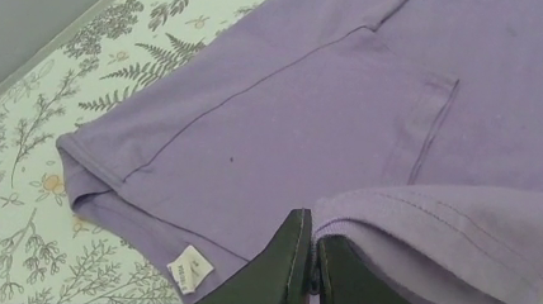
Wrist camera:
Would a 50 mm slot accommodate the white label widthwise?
yes

